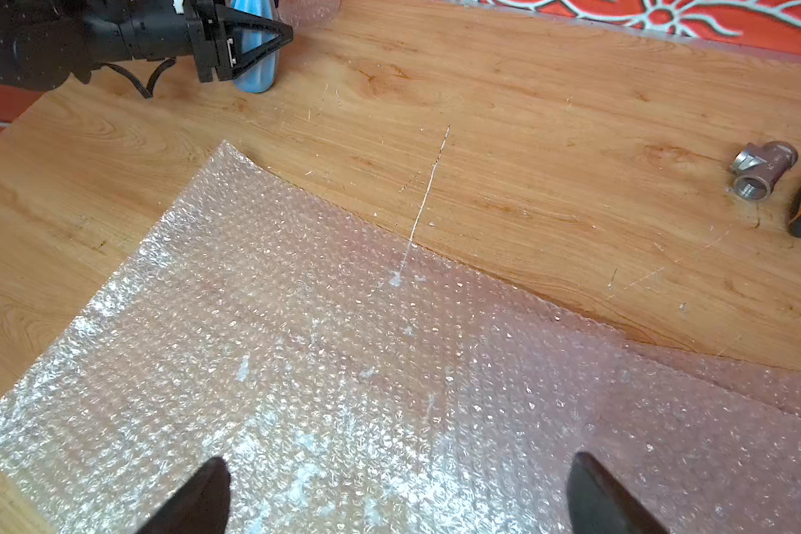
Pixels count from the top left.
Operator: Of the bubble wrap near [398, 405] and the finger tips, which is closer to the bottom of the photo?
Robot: The finger tips are closer to the bottom edge than the bubble wrap near [398, 405].
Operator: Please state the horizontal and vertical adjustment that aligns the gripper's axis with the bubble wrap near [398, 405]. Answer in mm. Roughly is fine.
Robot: Shift 3 mm left and 153 mm down.
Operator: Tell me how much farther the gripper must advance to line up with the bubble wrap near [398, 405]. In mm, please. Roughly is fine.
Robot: About 163 mm.
